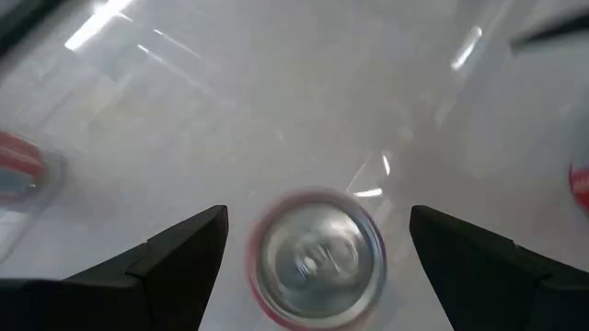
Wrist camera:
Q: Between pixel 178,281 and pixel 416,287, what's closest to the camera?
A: Pixel 178,281
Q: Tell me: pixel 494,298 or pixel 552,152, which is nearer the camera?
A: Pixel 494,298
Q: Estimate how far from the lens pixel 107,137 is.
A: 10.7 inches
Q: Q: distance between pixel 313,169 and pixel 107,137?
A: 7.6 inches
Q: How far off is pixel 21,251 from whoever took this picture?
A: 9.6 inches
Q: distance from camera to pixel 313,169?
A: 10.1 inches
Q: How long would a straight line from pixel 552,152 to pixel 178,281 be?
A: 12.2 inches
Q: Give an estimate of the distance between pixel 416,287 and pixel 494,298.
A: 6.8 inches
